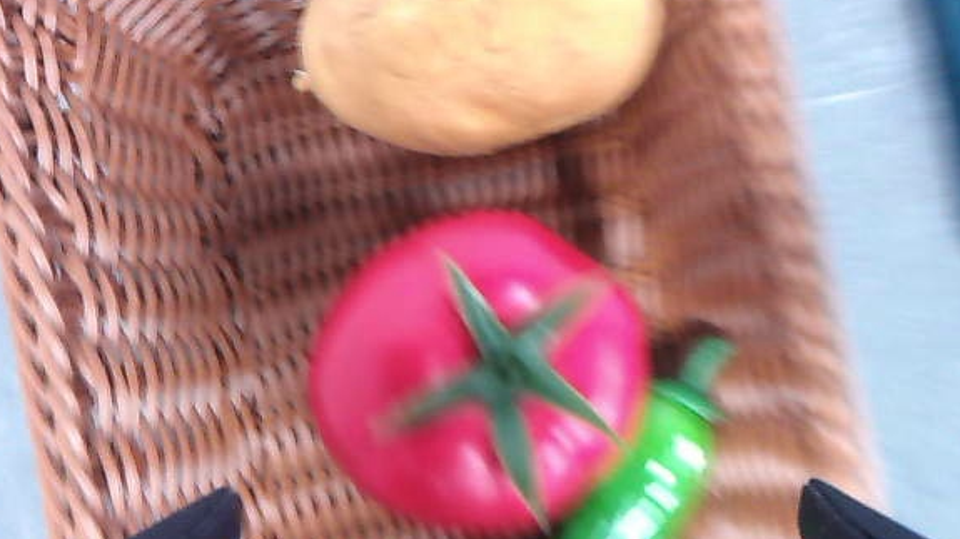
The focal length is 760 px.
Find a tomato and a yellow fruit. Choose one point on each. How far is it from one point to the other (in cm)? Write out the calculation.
Tomato: pixel (398, 346), depth ≈ 16.9 cm
Yellow fruit: pixel (456, 37), depth ≈ 17.7 cm
Offset in the image plane ≈ 7.3 cm
Depth offset = 17.7 - 16.9 = 0.8 cm
Distance = √(offset in the image plane² + depth offset²) = √(7.3² + 0.8²) = 7.3 cm
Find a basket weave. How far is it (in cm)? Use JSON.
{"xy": [182, 204], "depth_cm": 22.3}
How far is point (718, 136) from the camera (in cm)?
20.3
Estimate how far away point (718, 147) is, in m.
0.203
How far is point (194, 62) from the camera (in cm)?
23.0
